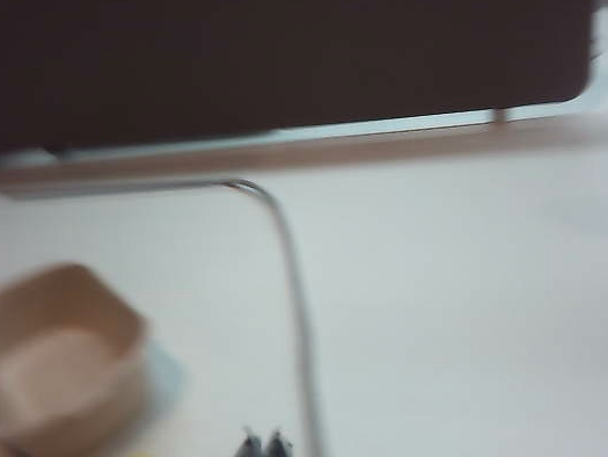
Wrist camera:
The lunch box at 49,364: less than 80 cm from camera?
Yes
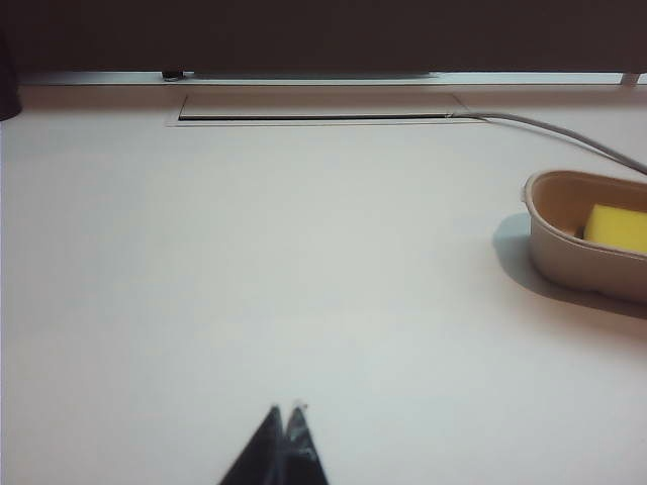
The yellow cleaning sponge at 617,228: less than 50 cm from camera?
Yes
